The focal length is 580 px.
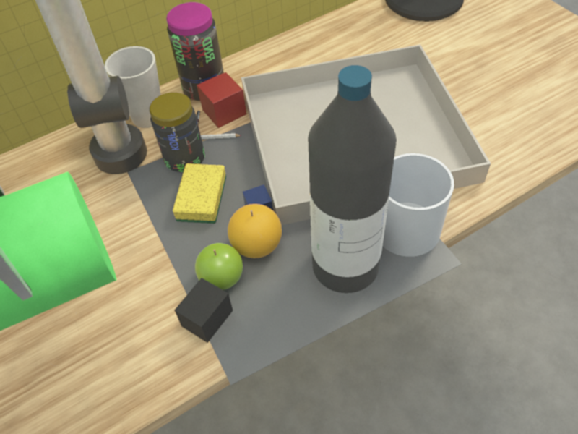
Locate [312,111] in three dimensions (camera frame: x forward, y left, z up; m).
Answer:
(0.935, -0.038, 0.170)

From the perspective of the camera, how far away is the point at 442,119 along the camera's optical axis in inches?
35.77

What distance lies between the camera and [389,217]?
719mm

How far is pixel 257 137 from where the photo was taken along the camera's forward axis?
2.802ft

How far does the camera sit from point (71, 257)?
402 millimetres

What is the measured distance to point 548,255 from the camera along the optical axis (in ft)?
5.02

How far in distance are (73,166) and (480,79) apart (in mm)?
674

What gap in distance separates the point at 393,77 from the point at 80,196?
2.151 feet

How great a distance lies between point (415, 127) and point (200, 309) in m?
0.45

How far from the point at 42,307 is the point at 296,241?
415mm

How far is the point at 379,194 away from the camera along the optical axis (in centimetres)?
59.3

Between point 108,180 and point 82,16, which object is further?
point 108,180

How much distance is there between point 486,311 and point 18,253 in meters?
1.27

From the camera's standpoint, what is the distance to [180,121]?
31.24 inches

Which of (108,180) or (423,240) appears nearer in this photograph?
(423,240)

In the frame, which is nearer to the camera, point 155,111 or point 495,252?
point 155,111

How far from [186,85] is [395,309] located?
0.81 metres

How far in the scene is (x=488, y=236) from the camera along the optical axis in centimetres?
157.8

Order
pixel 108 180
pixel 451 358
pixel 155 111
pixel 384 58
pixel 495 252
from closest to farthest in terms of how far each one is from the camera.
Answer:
pixel 155 111
pixel 108 180
pixel 384 58
pixel 451 358
pixel 495 252

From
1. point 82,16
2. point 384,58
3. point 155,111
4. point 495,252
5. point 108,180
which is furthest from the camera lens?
point 495,252

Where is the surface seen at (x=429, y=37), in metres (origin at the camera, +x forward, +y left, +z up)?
(1.040, -0.252, 0.321)

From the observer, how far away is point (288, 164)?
34.19 inches

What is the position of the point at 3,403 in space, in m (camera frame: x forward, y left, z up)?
(0.672, 0.332, -0.217)
